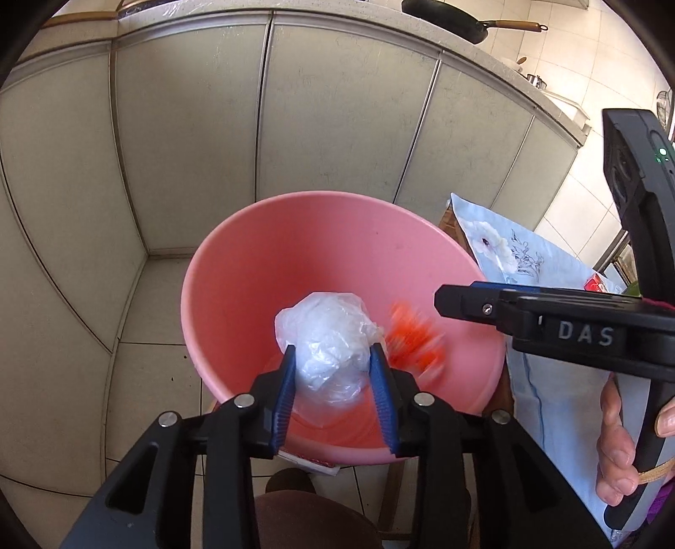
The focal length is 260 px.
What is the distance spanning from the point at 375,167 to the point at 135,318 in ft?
2.625

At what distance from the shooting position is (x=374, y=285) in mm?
298

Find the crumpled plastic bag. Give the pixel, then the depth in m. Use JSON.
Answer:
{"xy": [327, 338], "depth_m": 0.110}

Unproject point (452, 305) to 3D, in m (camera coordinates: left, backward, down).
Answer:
(-0.063, -0.131, 0.010)

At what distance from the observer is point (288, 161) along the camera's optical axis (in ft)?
1.939

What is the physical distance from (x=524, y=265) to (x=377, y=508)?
568mm

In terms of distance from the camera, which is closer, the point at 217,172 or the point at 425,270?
the point at 425,270

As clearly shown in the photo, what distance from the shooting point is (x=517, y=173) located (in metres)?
0.692

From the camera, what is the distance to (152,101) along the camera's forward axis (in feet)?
1.209

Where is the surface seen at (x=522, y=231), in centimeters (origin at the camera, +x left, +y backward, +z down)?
(-25.9, -28.9, -7.8)

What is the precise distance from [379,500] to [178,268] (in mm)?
864

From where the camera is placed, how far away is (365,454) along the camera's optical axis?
93mm

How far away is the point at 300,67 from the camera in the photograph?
1.346 ft

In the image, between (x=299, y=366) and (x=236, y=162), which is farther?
(x=236, y=162)

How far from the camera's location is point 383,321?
311 mm

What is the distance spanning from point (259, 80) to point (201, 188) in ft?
1.040

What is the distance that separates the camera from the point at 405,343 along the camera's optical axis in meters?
0.188
